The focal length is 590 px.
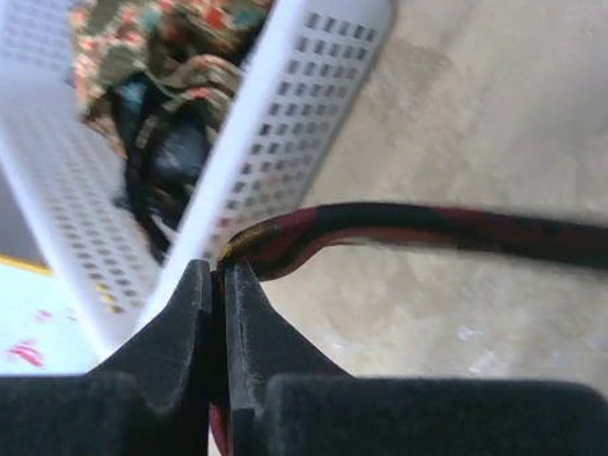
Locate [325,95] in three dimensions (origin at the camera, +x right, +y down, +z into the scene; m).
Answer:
(0.010, -0.065, 0.290)

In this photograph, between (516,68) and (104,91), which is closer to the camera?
(516,68)

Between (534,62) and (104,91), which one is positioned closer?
(534,62)

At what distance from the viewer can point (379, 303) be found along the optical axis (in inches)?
12.41

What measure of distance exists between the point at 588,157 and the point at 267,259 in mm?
156

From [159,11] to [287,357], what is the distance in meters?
0.34

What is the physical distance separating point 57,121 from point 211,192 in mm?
299

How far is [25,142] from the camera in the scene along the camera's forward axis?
43.9cm

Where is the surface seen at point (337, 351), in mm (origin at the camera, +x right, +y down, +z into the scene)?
(18, 68, 334)

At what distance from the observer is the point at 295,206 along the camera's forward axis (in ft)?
1.13

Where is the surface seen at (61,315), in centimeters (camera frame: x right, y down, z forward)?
(-19.7, 7.2, 45.9)

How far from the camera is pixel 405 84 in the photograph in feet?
0.99

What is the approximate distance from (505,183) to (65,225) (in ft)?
0.89

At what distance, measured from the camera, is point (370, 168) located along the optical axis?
12.52 inches

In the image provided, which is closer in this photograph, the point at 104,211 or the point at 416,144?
the point at 416,144

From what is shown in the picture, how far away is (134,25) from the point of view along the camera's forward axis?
0.38 meters

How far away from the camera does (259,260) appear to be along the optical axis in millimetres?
153

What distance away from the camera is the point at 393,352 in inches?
12.17

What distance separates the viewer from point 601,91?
0.24m

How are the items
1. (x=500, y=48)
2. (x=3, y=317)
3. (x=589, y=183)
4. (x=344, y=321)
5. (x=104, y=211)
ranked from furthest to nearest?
(x=3, y=317)
(x=104, y=211)
(x=344, y=321)
(x=500, y=48)
(x=589, y=183)

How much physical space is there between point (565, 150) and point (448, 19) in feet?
0.28

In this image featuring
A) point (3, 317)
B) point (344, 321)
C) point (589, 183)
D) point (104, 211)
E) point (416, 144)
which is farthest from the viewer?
point (3, 317)

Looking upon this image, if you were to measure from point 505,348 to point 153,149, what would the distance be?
22.8cm
